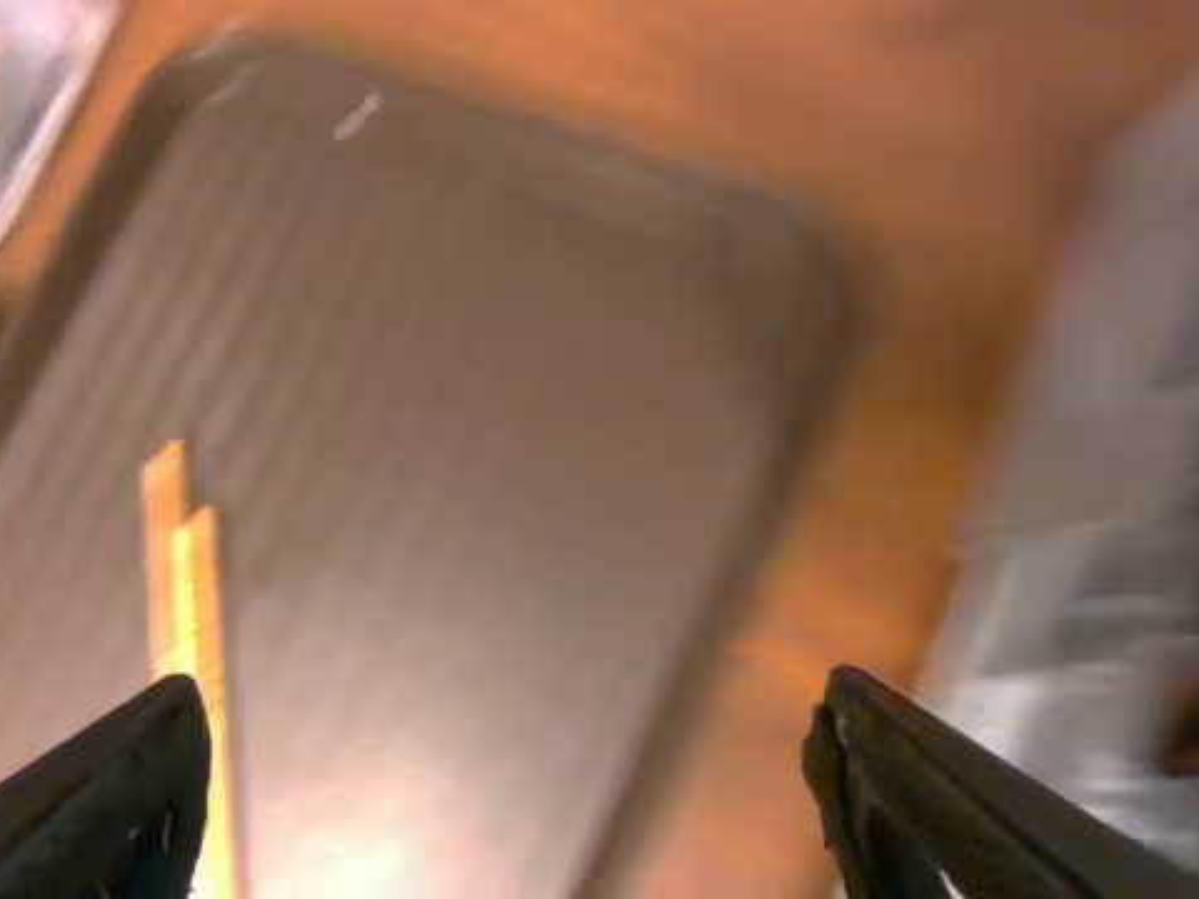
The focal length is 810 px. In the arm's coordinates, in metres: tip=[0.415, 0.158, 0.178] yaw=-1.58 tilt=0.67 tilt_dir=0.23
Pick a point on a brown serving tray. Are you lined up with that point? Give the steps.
Brown serving tray: at (473, 328)
Going straight down, the gripper lands at: (599, 667)
Gap right in the image ≈ -0.044 m
Gap up in the image ≈ 0.121 m
Image right, in the arm's axes = (cos(yaw), sin(yaw)) = (cos(-1.58), sin(-1.58)) = (-0.009, -1.000)
Image up, in the arm's axes = (-sin(yaw), cos(yaw)) = (1.000, -0.009)
Move = gap right × image right + gap up × image up = -0.044 × (-0.009, -1.000) + 0.121 × (1.000, -0.009) = (0.121, 0.043) m
Target = tip + move = (0.415, 0.158) + (0.121, 0.043) = (0.536, 0.201) m
Length of the move = √(0.121² + 0.043²) = 0.128 m
Lined up (within 0.02 m)? 0.128 ≥ 0.02, so no
